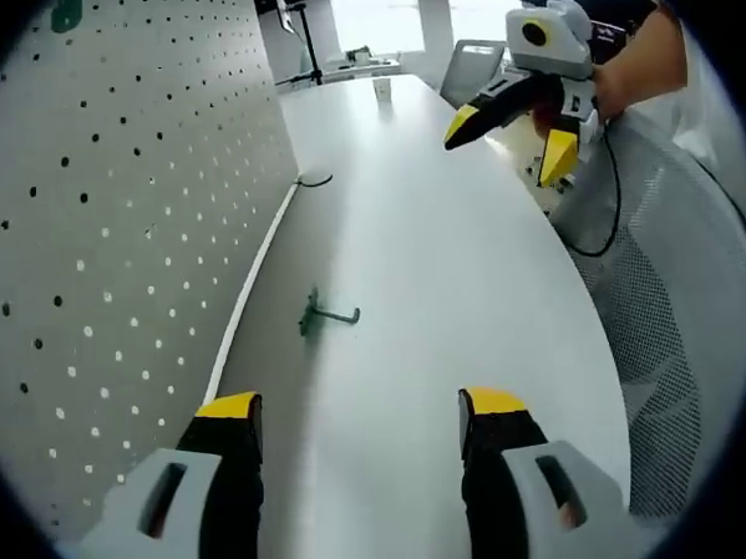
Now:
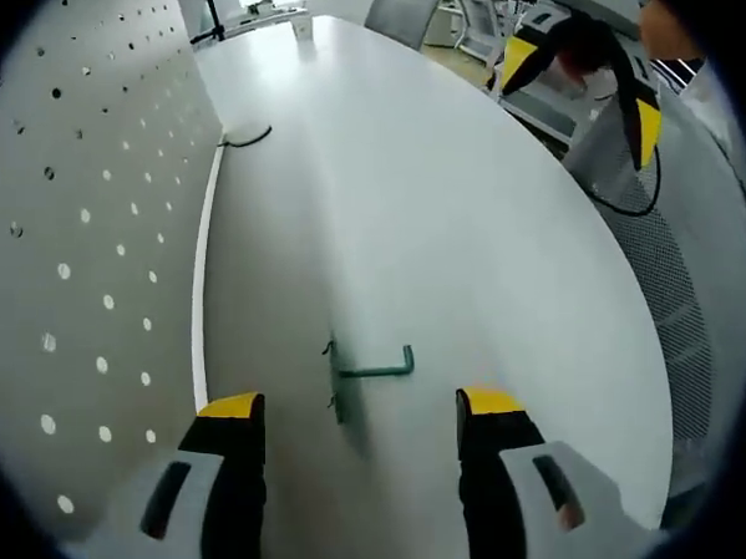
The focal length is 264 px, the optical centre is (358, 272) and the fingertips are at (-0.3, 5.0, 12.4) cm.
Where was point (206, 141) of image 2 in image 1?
[279, 174]
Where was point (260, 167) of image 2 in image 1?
[316, 203]
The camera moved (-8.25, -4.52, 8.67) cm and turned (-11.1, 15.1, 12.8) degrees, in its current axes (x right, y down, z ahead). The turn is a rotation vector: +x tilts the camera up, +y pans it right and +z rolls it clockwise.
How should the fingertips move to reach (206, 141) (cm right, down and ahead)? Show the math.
Same point in image 1: (279, 174)
Lens distortion: too large to triangulate
Depth by eye: about 19.4 cm
Right of the camera: about -14.2 cm
Down from the camera: about -12.2 cm
From the fingertips = (right, down, depth) - fingertips = (-14.2, -12.2, 19.4) - (-0.3, 5.0, 12.4) = (-13.9, -17.2, 7.0) cm
If I closed now, would that point be between the fingertips? no
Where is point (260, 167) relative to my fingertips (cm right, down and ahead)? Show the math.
Same point in image 1: (316, 203)
Lens distortion: too large to triangulate
Depth by eye: about 21.3 cm
Right of the camera: about -8.8 cm
Down from the camera: about -9.4 cm
From the fingertips = (right, down, depth) - fingertips = (-8.8, -9.4, 21.3) - (-0.3, 5.0, 12.4) = (-8.5, -14.4, 8.9) cm
If I closed now, would that point be between the fingertips? no
